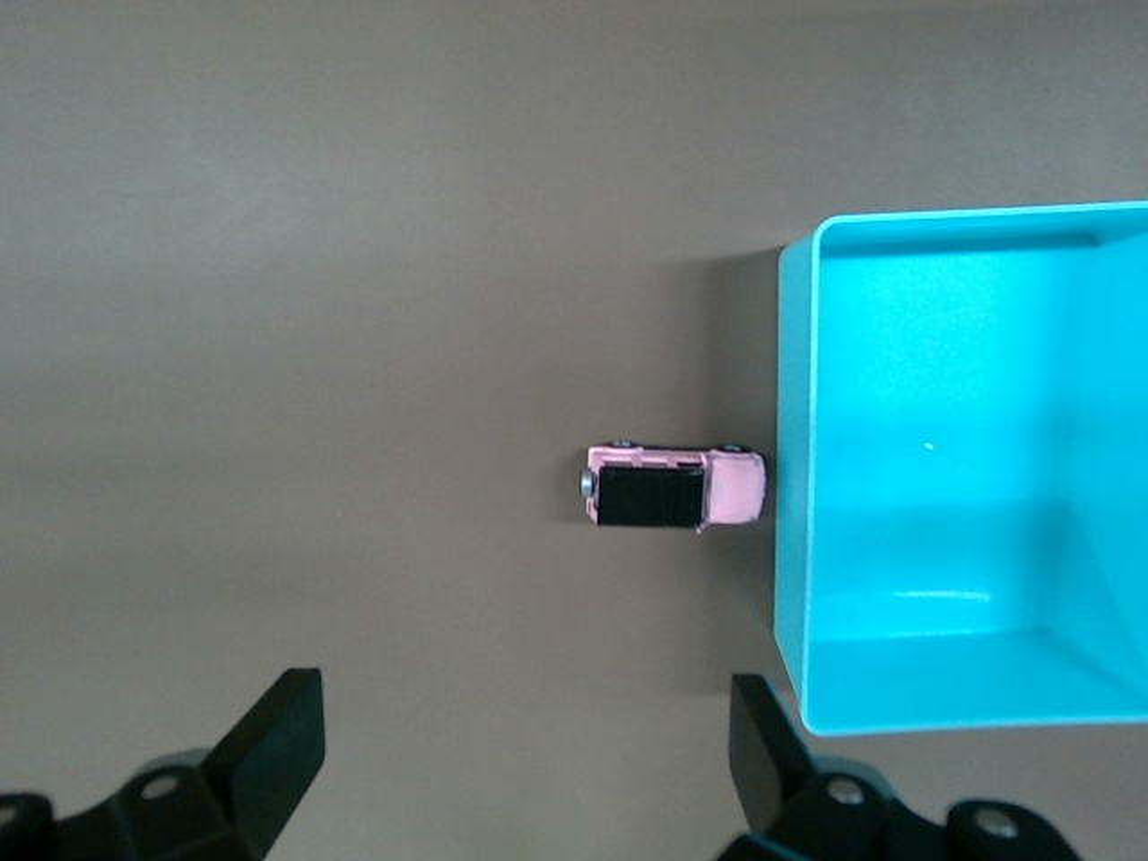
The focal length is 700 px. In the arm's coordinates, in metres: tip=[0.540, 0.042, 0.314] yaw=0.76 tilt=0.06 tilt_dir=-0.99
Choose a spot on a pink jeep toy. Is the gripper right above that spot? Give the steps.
Pink jeep toy: at (635, 485)
Spot straight below the gripper: (564, 433)
Error right in the image ≈ 0.047 m
Error up in the image ≈ -0.028 m
Image right, in the arm's axes = (cos(yaw), sin(yaw)) = (cos(0.76), sin(0.76)) = (0.725, 0.689)
Image up, in the arm's axes = (-sin(yaw), cos(yaw)) = (-0.689, 0.725)
Move = error right × image right + error up × image up = 0.047 × (0.725, 0.689) + (-0.028) × (-0.689, 0.725) = (0.053, 0.012) m
New position = tip + move = (0.540, 0.042) + (0.053, 0.012) = (0.593, 0.054) m
Length of the move = √(0.053² + 0.012²) = 0.054 m
Lined up (within 0.02 m)? 0.054 ≥ 0.02, so no
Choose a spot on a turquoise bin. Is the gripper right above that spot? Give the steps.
Turquoise bin: at (962, 368)
Spot straight below the gripper: (564, 433)
Error right in the image ≈ 0.278 m
Error up in the image ≈ 0.042 m
Image right, in the arm's axes = (cos(yaw), sin(yaw)) = (cos(0.76), sin(0.76)) = (0.725, 0.689)
Image up, in the arm's axes = (-sin(yaw), cos(yaw)) = (-0.689, 0.725)
Move = error right × image right + error up × image up = 0.278 × (0.725, 0.689) + 0.042 × (-0.689, 0.725) = (0.173, 0.222) m
New position = tip + move = (0.540, 0.042) + (0.173, 0.222) = (0.713, 0.264) m
Length of the move = √(0.173² + 0.222²) = 0.281 m
Lined up (within 0.02 m)? 0.281 ≥ 0.02, so no
